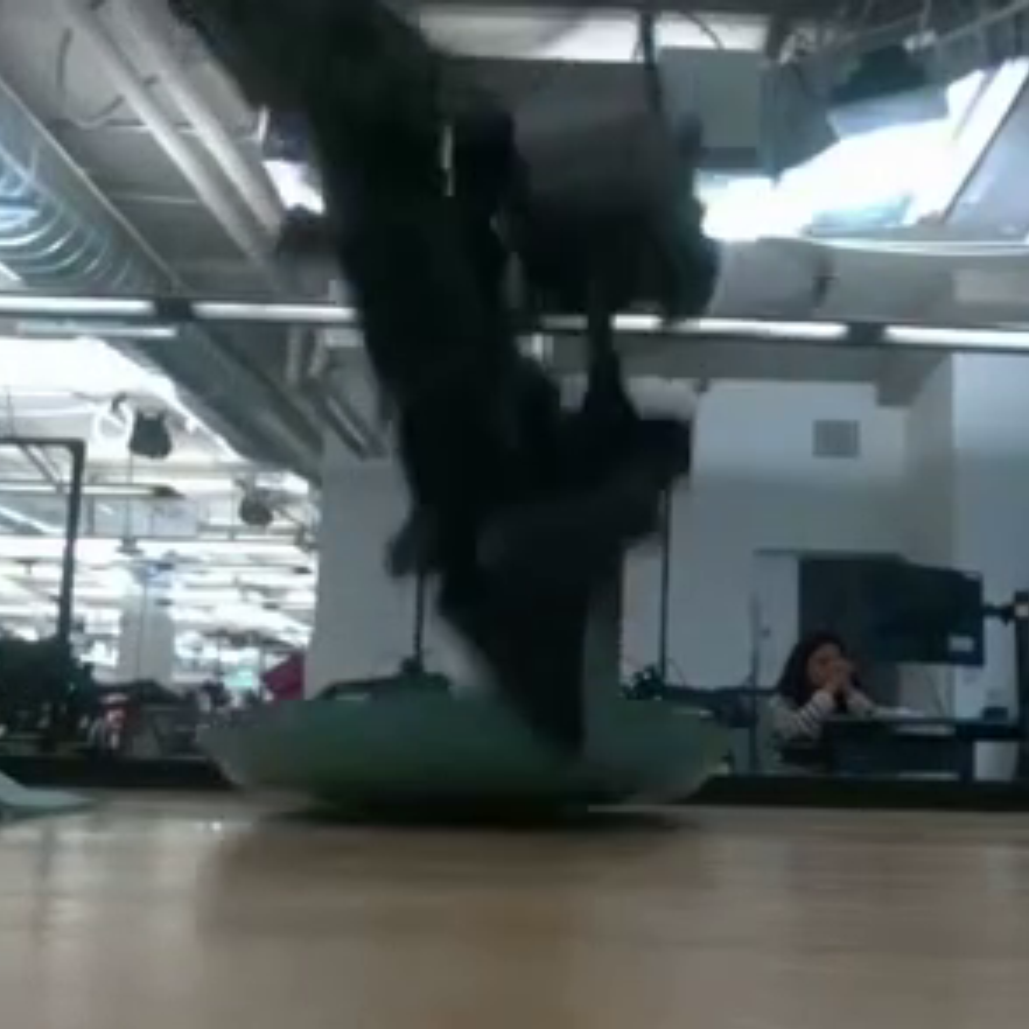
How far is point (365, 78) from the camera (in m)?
0.384
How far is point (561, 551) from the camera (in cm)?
34.5
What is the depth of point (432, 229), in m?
0.391
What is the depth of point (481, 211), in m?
0.407
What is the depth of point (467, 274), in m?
0.396
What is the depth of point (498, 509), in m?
0.342
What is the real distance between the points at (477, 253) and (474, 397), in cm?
5.1
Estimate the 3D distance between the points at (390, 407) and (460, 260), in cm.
5.7
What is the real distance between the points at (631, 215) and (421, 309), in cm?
8.0
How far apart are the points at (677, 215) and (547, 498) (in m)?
0.128
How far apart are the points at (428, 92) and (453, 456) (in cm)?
12.2
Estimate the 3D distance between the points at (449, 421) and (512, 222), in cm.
7.6
